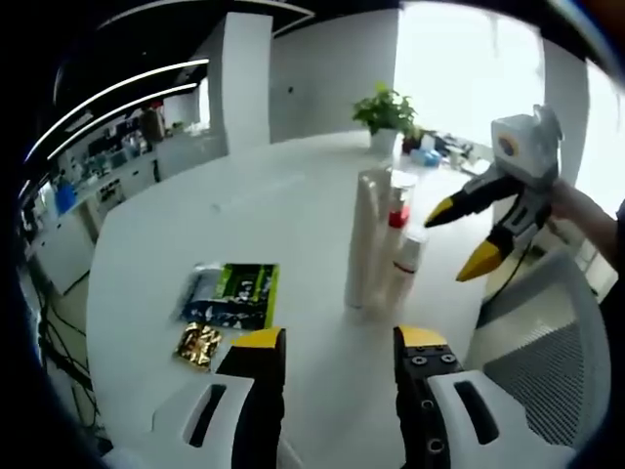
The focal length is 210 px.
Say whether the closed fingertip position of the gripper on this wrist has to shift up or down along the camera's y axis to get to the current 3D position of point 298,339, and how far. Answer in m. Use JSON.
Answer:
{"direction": "down", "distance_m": 0.067}

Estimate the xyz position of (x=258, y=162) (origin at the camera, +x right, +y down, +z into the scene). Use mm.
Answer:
(-308, -323, 779)

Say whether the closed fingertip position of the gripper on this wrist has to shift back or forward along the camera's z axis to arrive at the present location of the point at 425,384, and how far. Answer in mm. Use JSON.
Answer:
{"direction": "back", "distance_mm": 66}

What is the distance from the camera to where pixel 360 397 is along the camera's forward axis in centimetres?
16.9

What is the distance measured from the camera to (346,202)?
49.6 centimetres

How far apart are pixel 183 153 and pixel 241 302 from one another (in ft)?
4.361

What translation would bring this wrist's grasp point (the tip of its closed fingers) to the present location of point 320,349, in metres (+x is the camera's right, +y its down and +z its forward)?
(-0.011, 0.075, 0.091)

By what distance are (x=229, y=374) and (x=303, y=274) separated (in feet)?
0.808

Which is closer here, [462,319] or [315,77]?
[462,319]

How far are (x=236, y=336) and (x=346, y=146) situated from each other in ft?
3.476

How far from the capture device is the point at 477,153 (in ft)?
3.970

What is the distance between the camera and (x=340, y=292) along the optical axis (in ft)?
0.930

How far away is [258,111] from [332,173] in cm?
234.1

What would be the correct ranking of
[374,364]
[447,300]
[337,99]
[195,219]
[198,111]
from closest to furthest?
[374,364] < [447,300] < [195,219] < [337,99] < [198,111]

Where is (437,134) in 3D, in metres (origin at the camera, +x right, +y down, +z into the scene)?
(0.711, -0.722, 1.147)

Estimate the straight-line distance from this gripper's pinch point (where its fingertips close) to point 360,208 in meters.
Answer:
0.080

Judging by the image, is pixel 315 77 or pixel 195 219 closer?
pixel 195 219

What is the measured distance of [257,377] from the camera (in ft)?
0.213

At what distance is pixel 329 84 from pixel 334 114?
1.478 ft

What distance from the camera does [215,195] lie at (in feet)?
1.736

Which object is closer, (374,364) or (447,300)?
(374,364)

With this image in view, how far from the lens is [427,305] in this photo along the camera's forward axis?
0.264m

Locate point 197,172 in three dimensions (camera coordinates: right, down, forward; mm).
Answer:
(-589, -297, 730)

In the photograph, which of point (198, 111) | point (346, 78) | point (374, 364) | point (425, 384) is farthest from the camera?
point (198, 111)

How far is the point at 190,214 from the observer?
0.445 meters

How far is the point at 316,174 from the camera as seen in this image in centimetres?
65.1

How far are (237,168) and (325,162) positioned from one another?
0.353 meters
